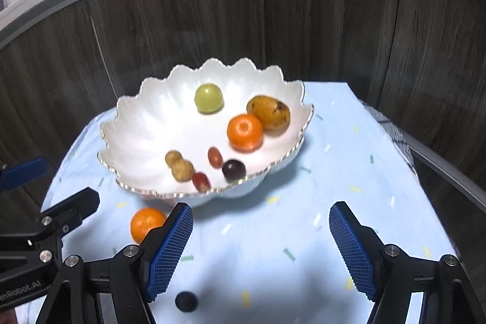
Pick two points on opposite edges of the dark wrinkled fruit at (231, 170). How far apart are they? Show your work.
Physical span ~ 2.5 cm
Endpoints: (223, 174), (244, 165)
Span in pixels = sqrt((244 - 223)**2 + (174 - 165)**2) = 23 px
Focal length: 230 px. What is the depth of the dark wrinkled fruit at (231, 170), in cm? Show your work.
Depth = focal length * physical span / span in pixels = 230 * 2.5 / 23 = 25.0 cm
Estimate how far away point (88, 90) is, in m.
0.39
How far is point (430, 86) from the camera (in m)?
0.30
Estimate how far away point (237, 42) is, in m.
0.57
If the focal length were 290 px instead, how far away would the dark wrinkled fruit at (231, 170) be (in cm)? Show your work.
Depth = focal length * physical span / span in pixels = 290 * 2.5 / 23 = 31.5 cm
